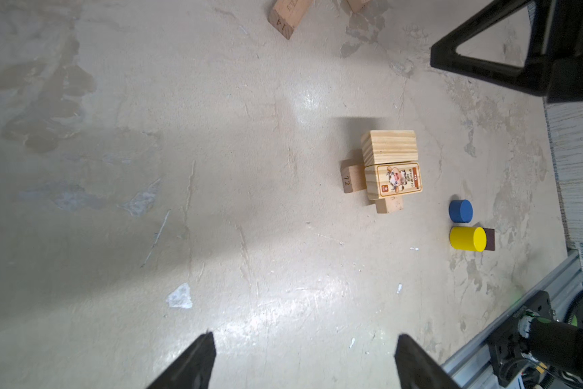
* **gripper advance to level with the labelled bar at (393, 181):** 133mm
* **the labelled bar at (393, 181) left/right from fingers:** Right: 85mm
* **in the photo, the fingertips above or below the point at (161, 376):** Above
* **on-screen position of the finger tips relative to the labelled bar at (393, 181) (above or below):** Below
